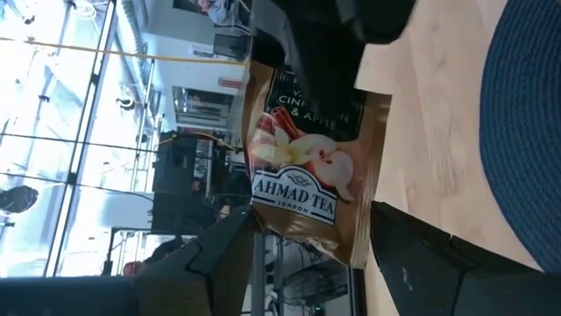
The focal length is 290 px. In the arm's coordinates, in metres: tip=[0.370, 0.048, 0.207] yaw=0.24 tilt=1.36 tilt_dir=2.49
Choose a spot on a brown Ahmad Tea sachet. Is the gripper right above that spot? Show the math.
Brown Ahmad Tea sachet: pixel (308, 167)
Spot straight below the gripper: (309, 210)
Gap right in the picture ≈ 0.010 m
Gap up in the picture ≈ 0.014 m
Picture right, in the arm's axes = (cos(yaw), sin(yaw)) = (cos(0.24), sin(0.24)) = (0.971, 0.238)
Picture up, in the arm's axes = (-sin(yaw), cos(yaw)) = (-0.238, 0.971)
Move = gap right * picture right + gap up * picture up = 0.010 * (0.971, 0.238) + 0.014 * (-0.238, 0.971) = (0.006, 0.016) m
New position = tip + move = (0.370, 0.048) + (0.006, 0.016) = (0.376, 0.064) m
Distance to move = sqrt(0.006^2 + 0.016^2) = 0.017 m
Lined up (within 0.02 m)? 0.017 < 0.02, so yes
